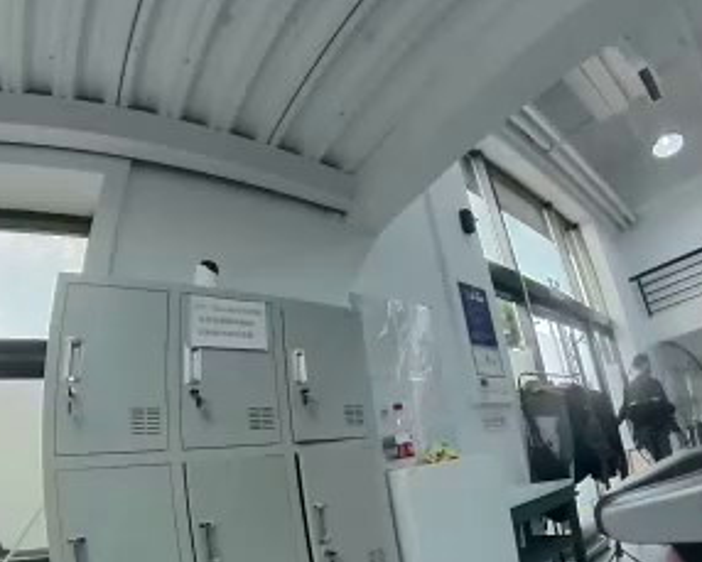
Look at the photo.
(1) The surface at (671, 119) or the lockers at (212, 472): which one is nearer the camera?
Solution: the lockers at (212, 472)
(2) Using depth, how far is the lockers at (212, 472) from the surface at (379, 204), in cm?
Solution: 166.2 cm
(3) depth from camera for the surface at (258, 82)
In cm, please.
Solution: 173.8 cm
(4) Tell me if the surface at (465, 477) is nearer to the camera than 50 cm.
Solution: nope
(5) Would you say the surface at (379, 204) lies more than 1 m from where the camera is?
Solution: yep
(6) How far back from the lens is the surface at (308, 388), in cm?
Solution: 104.4 cm
